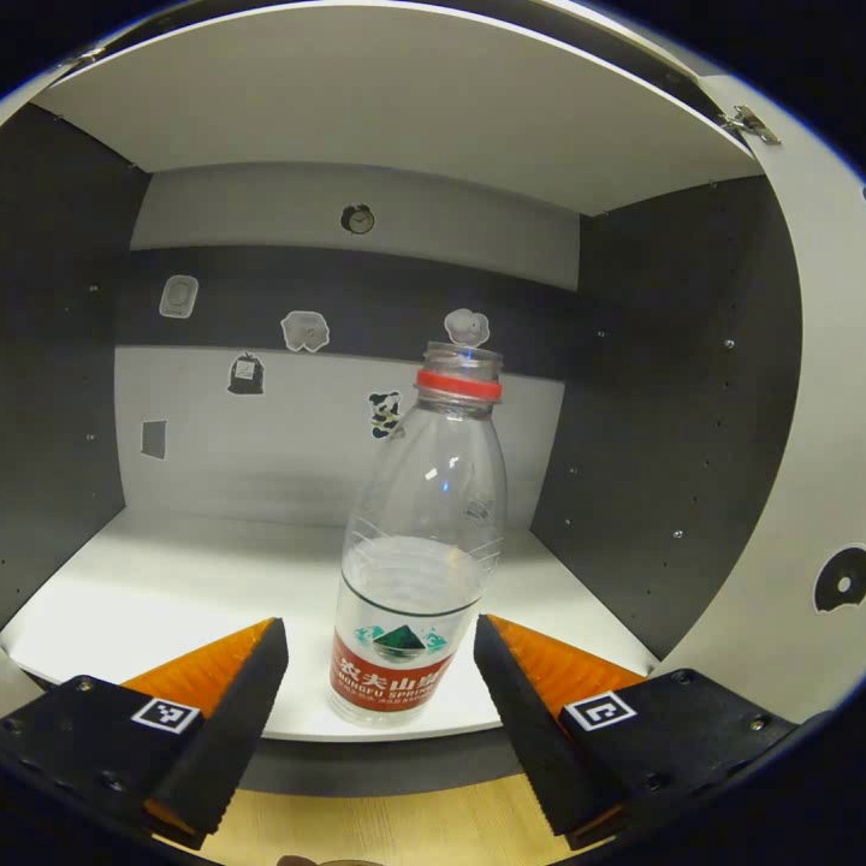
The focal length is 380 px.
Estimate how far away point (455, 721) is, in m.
0.168
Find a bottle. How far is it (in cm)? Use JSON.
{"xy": [419, 543], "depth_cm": 12.4}
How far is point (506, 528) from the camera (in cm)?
43.3
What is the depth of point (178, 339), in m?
0.333
